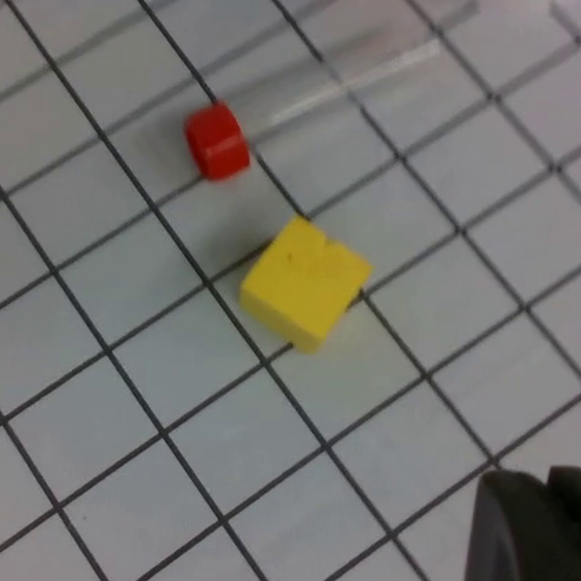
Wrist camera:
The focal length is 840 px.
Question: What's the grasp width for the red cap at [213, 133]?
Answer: 2.2 cm

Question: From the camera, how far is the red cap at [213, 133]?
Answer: 33.0 cm

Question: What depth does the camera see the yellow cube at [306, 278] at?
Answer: 30.1 cm

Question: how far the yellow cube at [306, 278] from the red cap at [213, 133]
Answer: 7.3 cm

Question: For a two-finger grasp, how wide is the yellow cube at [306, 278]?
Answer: 3.6 cm

